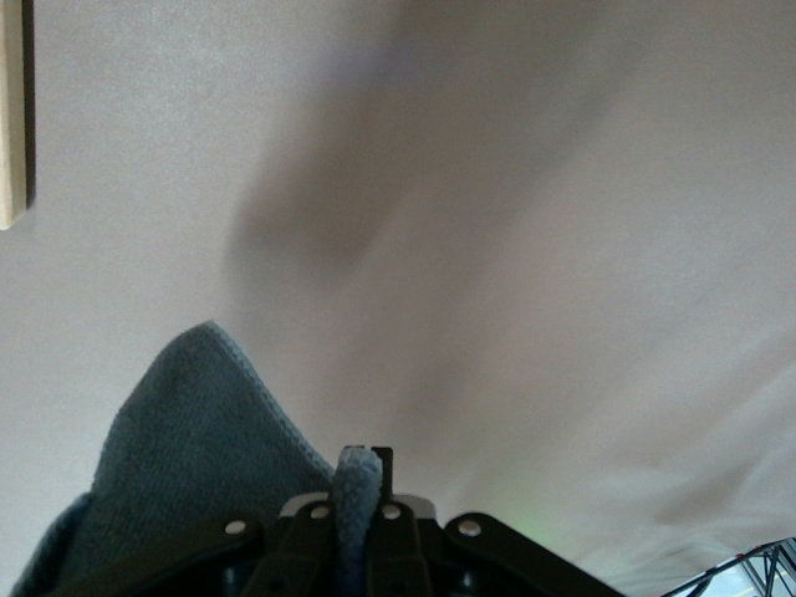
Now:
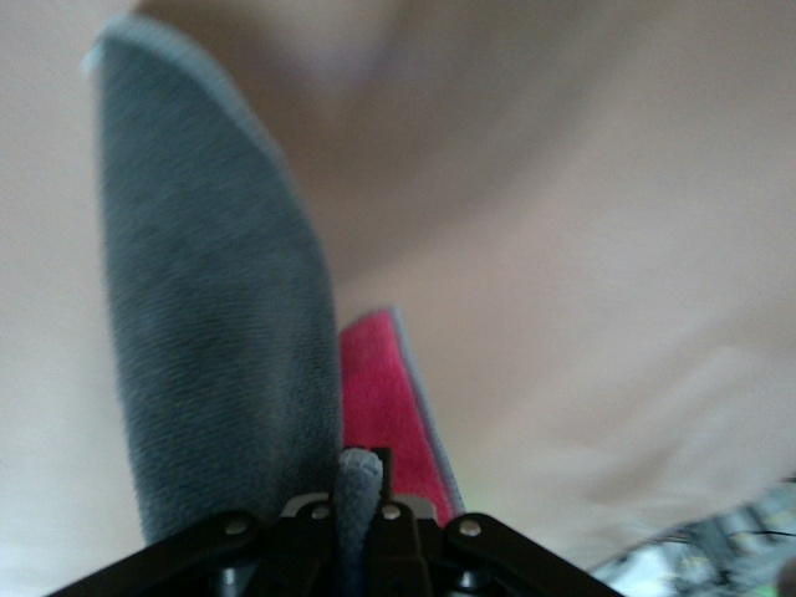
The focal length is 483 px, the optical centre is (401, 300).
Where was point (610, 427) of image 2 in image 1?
[674, 447]
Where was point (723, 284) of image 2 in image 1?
[787, 300]
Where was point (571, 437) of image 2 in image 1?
[634, 459]
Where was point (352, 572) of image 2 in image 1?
on the gripper
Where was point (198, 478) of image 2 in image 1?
moved
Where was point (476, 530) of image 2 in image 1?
on the gripper
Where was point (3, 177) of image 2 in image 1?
[93, 257]
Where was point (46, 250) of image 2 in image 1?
[129, 316]
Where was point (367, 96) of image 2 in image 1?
[411, 156]
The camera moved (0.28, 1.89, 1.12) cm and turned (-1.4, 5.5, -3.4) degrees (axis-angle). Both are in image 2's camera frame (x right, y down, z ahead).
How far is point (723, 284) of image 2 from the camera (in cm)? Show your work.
In image 1: (787, 300)
Lens distortion: small
Corrected for the turn = (787, 300) rotated by (1.4, -5.5, 3.4) degrees = (716, 309)
Parallax in y = 309 - 284 = 25 px
Pixels from centre = 309 - 300 = 9 px
Depth = (focal length * move down - pixels from centre * move ahead) / parallax = (483 * 1.89 - 9 * 1.12) / 25 = (912.87 - 10.08) / 25 = 902.79 / 25 = 36.1 cm
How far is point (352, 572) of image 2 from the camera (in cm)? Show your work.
In image 1: it moves with the camera, so can't triangulate
Depth by eye ≈ 11.1 cm
